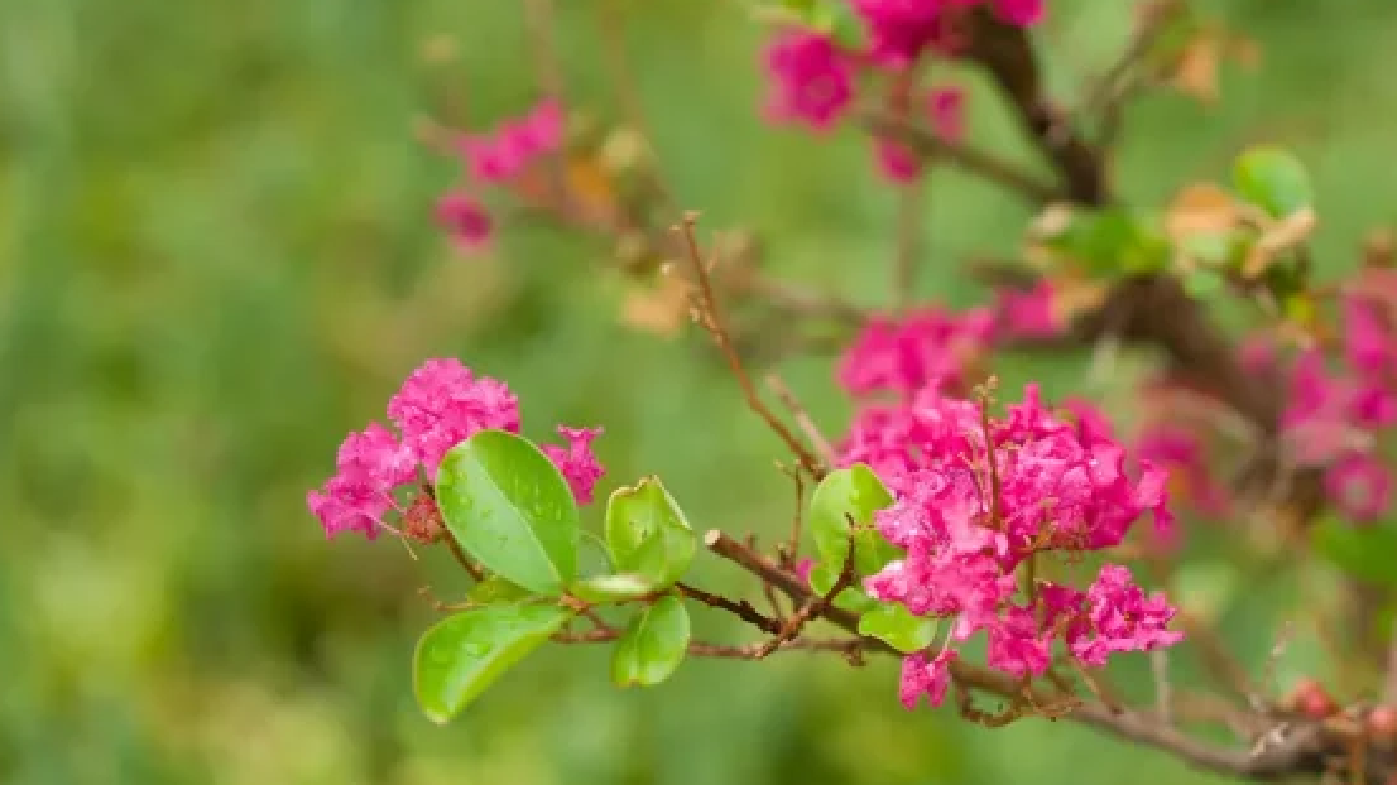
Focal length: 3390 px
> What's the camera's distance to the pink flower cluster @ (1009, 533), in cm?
74.4 cm
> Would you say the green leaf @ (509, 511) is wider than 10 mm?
yes
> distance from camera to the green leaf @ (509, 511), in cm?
72.7 cm
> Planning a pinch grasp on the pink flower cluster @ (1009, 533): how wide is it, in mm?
77 mm
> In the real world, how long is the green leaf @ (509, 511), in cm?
3.8 cm
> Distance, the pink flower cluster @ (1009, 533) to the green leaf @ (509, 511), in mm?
109 mm
